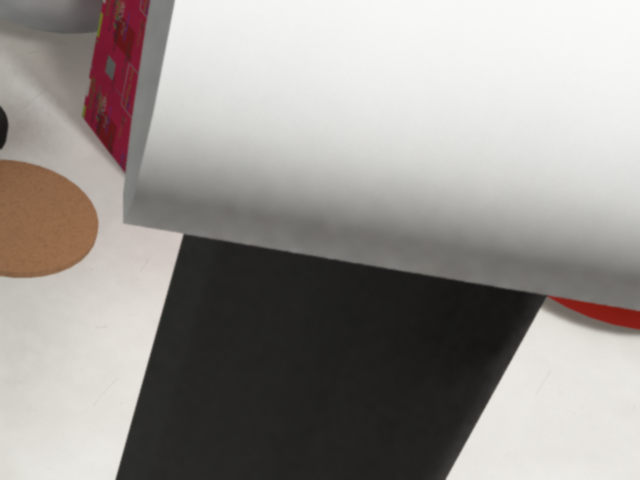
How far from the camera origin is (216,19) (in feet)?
1.139

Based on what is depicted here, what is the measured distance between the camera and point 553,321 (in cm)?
114.5

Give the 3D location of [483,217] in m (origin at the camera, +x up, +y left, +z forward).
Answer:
(0.004, -0.030, 0.373)

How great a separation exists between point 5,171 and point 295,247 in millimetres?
757

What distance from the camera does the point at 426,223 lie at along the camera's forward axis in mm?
375

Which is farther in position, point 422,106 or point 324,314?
point 324,314

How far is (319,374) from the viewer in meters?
0.444

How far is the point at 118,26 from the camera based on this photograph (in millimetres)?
1133

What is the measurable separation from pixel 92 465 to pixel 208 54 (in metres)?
0.656

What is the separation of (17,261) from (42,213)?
0.044 m

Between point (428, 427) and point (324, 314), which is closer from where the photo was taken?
point (324, 314)

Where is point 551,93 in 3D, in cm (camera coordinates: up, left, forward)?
(2.5, -4.0, 35.6)

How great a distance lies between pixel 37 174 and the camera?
1138 millimetres

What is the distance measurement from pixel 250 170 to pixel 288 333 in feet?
0.261

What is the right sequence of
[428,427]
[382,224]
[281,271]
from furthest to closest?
[428,427] > [281,271] > [382,224]

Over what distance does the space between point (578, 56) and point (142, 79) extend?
105 mm

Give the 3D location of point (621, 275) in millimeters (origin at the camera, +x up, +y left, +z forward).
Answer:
(-7, -57, 385)

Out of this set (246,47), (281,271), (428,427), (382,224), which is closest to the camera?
(246,47)

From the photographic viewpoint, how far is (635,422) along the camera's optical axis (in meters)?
1.095

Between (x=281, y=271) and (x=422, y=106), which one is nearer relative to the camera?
(x=422, y=106)

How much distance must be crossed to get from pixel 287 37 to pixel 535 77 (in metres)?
0.044

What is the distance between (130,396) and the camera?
40.40 inches

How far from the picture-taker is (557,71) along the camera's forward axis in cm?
35.4
